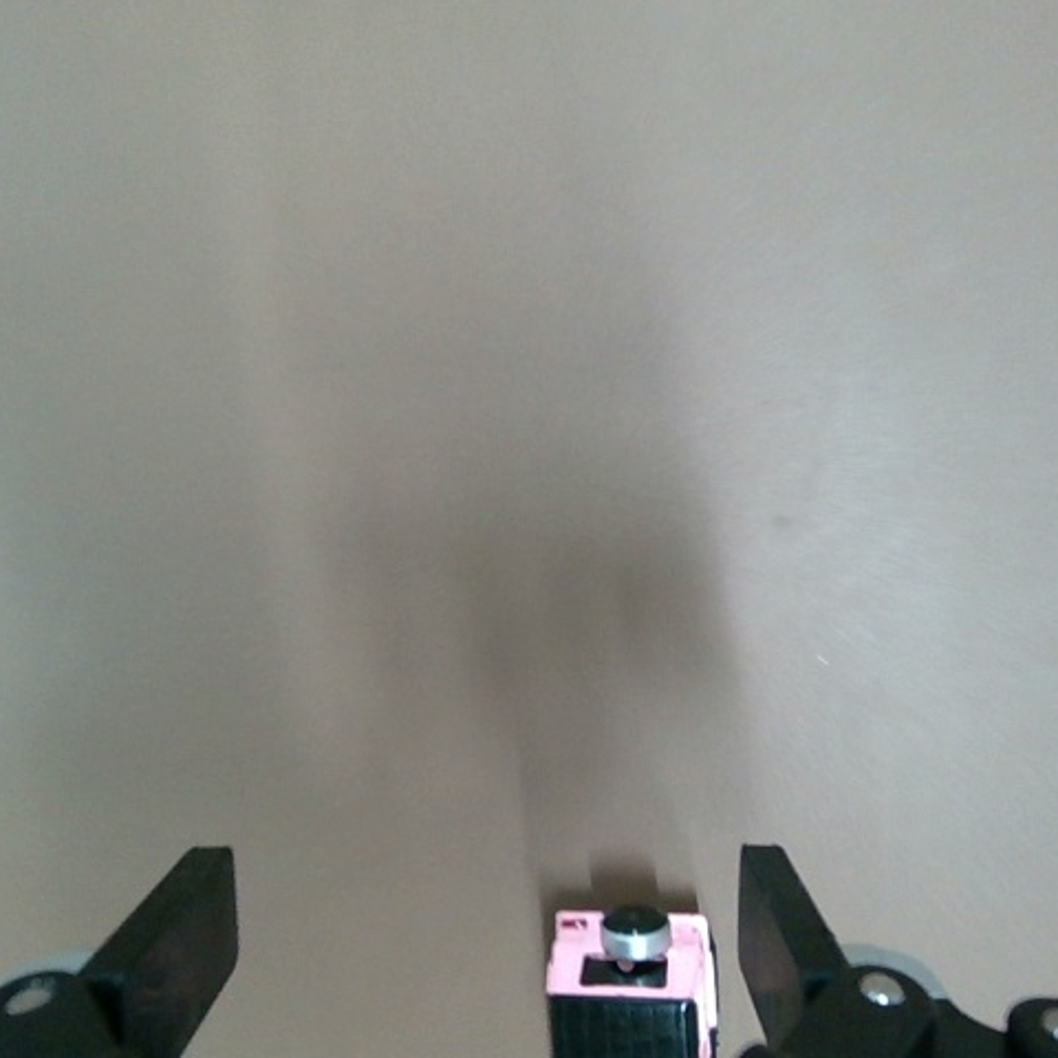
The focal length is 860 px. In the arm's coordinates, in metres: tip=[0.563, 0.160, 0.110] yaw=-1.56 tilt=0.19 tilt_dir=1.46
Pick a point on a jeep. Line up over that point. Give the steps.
Jeep: pixel (627, 992)
Where the gripper would land: (579, 706)
Error right in the picture ≈ 0.019 m
Error up in the picture ≈ -0.069 m
Picture right, in the arm's axes = (cos(yaw), sin(yaw)) = (cos(-1.56), sin(-1.56)) = (0.011, -1.000)
Picture up, in the arm's axes = (-sin(yaw), cos(yaw)) = (1.000, 0.011)
Move = error right * picture right + error up * picture up = 0.019 * (0.011, -1.000) + (-0.069) * (1.000, 0.011) = (-0.069, -0.020) m
Target = tip + move = (0.563, 0.160) + (-0.069, -0.020) = (0.494, 0.140) m
Distance to move = sqrt((-0.069)^2 + (-0.020)^2) = 0.072 m
Already lined up (within 0.02 m)? 0.072 >= 0.02, so no
